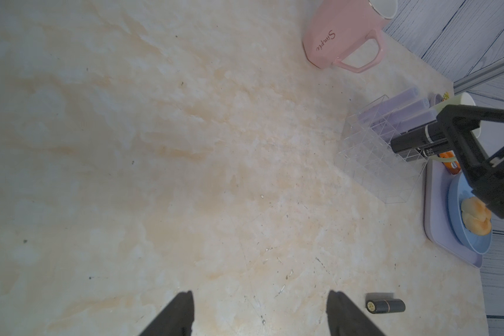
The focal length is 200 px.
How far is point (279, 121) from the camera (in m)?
0.28
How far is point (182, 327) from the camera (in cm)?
8.0
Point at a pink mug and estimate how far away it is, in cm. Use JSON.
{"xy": [346, 22], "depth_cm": 25.6}
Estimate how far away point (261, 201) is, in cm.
25.4
